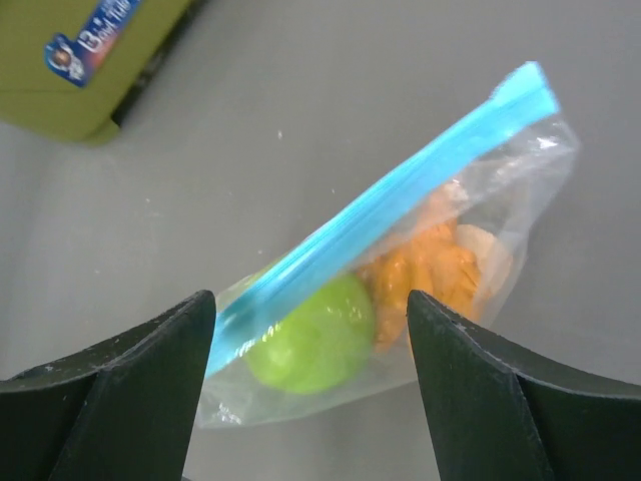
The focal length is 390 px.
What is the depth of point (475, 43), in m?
0.297
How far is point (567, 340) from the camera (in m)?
0.238
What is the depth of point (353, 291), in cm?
22.3
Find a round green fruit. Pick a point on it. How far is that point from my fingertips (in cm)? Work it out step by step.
Where the fingertips would meet: pixel (310, 297), depth ≈ 14.9 cm
Round green fruit: pixel (318, 346), depth ≈ 21.3 cm
Forward = object depth - fingertip depth = 21.3 - 14.9 = 6.4 cm
Right of the fingertips ≈ 0.3 cm
Down from the fingertips ≈ 3.5 cm
Distance = √(forward² + right² + down²) = √(6.4² + 0.3² + 3.5²) = 7.3 cm
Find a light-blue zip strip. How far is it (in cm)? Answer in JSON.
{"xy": [359, 224], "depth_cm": 14.1}
